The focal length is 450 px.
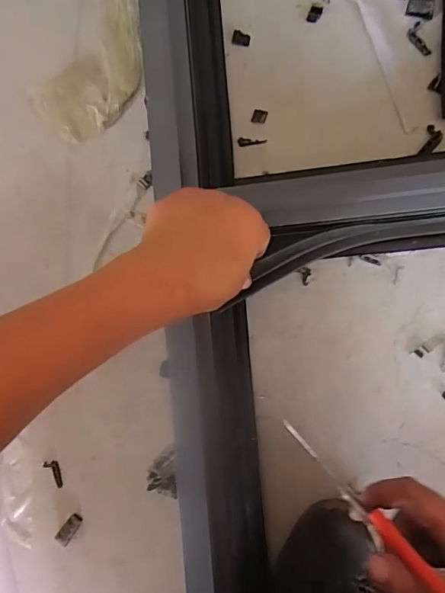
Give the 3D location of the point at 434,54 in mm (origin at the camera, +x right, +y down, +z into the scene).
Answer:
(192, -219, 404)

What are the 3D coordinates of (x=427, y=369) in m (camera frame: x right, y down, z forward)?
(0.186, 0.066, 0.407)

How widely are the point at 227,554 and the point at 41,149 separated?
43.0 cm

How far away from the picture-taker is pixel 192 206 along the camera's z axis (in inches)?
11.08

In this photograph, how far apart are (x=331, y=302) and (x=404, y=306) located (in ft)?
0.22

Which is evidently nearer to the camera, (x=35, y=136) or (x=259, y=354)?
(x=259, y=354)

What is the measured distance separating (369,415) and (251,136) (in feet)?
0.95

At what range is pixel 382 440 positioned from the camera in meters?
0.42

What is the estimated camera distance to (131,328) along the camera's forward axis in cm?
23.9

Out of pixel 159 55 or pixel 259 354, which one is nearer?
pixel 159 55

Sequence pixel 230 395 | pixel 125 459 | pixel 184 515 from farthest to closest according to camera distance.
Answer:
pixel 125 459
pixel 230 395
pixel 184 515

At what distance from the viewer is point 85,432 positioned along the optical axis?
1.532 ft

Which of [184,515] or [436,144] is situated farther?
[436,144]

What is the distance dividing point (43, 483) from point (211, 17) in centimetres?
50.0

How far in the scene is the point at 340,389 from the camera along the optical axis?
1.386ft

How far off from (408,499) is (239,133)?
341mm

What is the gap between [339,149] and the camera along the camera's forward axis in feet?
1.38

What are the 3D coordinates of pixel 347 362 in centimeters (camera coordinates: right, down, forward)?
(11.7, 6.2, 42.1)

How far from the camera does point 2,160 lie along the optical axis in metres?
0.48

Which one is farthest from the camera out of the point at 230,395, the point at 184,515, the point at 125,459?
the point at 125,459

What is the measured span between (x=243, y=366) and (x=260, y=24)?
1.080ft

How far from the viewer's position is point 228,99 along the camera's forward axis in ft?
1.42

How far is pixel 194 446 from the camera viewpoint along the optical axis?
0.36 meters
